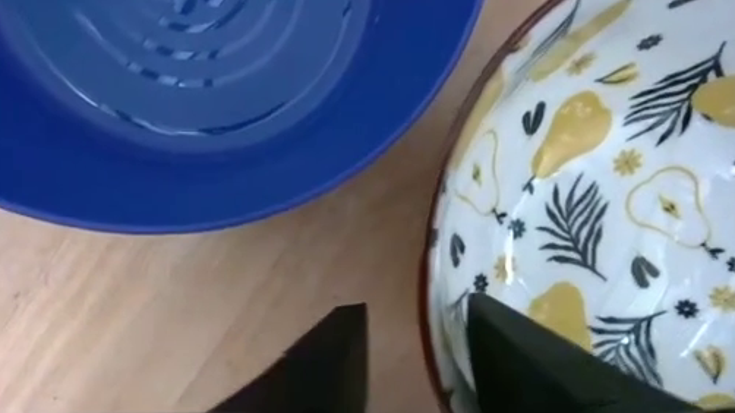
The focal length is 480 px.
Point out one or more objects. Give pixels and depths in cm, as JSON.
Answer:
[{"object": "blue bowl", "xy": [189, 78], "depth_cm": 12.1}]

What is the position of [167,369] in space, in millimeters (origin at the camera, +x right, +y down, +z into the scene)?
(-55, 45, 127)

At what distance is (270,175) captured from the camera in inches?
3.92

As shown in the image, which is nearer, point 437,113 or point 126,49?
point 126,49

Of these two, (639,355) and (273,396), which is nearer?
(273,396)

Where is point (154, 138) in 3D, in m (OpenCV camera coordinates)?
(-0.053, -0.017, 0.119)

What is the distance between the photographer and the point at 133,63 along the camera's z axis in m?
0.118

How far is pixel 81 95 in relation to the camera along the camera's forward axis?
115 millimetres

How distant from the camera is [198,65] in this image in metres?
0.121

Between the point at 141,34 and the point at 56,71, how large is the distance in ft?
0.071

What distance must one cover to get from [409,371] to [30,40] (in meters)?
0.133

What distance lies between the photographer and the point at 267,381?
0.218 ft

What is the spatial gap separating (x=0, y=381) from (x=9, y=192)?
7.2 centimetres

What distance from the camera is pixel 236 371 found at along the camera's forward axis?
132 millimetres

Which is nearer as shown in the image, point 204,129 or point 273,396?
point 273,396

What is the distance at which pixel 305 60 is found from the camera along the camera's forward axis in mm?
126

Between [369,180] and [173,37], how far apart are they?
62 millimetres

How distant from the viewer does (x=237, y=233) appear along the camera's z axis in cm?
12.9
